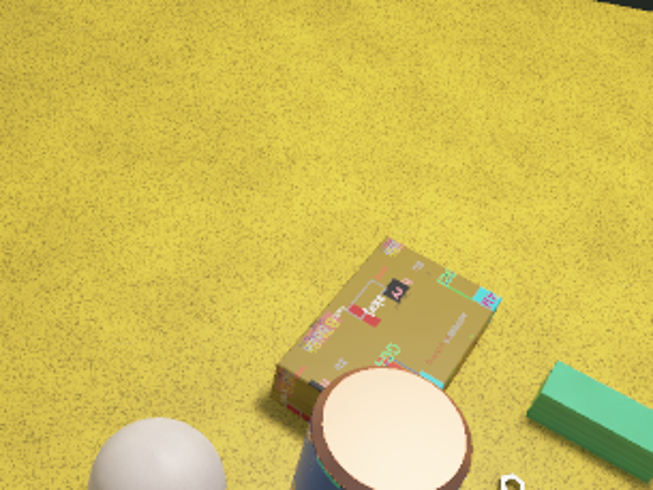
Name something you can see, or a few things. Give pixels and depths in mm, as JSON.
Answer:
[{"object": "ball", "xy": [157, 488], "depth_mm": 348}, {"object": "nut", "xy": [512, 482], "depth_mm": 453}, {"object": "can", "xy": [371, 482], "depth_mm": 307}]

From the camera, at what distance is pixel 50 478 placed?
0.41 metres

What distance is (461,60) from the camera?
734 mm

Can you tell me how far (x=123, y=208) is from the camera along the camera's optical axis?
21.66 inches

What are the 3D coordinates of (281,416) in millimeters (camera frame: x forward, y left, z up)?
(459, 27, -100)

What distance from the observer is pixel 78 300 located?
1.607 feet

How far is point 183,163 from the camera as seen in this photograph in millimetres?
591

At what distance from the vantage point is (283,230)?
56.1 centimetres

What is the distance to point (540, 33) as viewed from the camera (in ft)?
2.57

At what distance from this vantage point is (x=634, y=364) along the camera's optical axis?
52.9cm

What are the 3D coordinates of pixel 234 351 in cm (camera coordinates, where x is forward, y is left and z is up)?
(48.4, 5.7, -6.6)
